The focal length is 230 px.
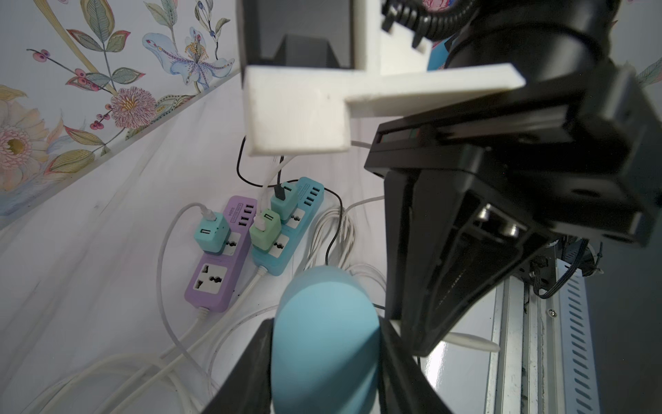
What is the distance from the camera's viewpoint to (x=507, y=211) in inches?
3.38

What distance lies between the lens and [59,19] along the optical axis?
1.153 feet

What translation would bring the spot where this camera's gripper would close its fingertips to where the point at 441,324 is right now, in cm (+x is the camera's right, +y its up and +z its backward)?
(5.1, -0.1, -0.9)

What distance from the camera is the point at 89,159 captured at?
17.82 inches

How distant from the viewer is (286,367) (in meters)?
0.07

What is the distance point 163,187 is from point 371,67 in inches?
18.37

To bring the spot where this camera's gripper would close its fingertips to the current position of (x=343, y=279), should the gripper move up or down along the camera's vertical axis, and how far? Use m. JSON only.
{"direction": "up", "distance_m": 0.024}

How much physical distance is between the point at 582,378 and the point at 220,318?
0.48 metres

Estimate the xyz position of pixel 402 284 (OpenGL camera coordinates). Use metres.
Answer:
(0.034, -0.035, -0.104)

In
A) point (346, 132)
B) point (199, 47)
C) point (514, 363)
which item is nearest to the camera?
point (346, 132)

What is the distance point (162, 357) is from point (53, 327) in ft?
0.48

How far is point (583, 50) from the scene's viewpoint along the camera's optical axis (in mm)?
83

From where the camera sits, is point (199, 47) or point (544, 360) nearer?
point (544, 360)

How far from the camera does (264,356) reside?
0.07 meters

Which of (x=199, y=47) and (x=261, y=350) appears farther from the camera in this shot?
(x=199, y=47)

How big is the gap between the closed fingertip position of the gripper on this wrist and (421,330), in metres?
0.04

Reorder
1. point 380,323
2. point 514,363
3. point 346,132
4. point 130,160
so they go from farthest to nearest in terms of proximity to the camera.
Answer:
point 130,160 → point 514,363 → point 380,323 → point 346,132

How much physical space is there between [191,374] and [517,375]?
1.335 ft

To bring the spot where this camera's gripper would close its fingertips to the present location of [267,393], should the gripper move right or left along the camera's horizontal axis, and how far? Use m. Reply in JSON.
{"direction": "left", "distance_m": 0.021}

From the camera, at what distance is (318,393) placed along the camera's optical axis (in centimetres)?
7.4

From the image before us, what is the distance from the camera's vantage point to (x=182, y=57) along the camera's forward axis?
535 millimetres

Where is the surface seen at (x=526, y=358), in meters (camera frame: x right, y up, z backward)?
(0.270, -0.199, -0.314)

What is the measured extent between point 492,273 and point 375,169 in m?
0.07

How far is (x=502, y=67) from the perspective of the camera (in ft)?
0.25

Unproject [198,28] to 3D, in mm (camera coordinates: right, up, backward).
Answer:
(-302, 377, -540)

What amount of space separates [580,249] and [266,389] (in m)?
0.50

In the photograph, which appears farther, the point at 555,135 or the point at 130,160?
the point at 130,160
